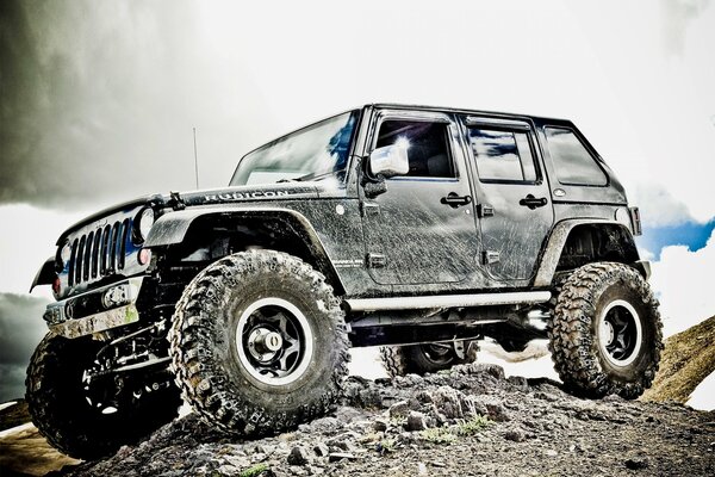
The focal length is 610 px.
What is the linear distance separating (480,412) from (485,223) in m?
1.48

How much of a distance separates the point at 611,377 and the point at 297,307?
2.78 metres

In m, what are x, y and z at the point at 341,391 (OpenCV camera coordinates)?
(-0.09, 0.86, 3.43)

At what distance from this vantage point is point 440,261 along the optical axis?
14.1ft

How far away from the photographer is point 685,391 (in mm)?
7043

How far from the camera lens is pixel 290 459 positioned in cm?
284

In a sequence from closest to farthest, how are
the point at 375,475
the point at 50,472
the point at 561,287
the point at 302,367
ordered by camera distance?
1. the point at 375,475
2. the point at 302,367
3. the point at 50,472
4. the point at 561,287

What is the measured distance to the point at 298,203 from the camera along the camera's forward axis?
3.70 meters

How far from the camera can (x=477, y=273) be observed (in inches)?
176

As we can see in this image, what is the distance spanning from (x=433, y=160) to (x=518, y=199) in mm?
786

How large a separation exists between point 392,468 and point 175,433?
1.71 meters

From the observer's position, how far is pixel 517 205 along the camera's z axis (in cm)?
478

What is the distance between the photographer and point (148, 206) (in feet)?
11.6

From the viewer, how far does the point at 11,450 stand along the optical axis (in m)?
5.18

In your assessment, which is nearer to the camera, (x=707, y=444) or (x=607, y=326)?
(x=707, y=444)

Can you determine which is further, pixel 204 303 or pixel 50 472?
pixel 50 472

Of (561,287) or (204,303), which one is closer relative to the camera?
(204,303)

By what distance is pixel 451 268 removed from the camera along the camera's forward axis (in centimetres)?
434

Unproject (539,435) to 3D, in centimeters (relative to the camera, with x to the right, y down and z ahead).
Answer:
(102, 111, 341)

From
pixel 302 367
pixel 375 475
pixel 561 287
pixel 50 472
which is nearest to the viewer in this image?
pixel 375 475

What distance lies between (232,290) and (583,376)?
9.37 feet

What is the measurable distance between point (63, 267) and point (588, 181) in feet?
14.1

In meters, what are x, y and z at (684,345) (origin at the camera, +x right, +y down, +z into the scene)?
(4.75, 1.55, 8.85)
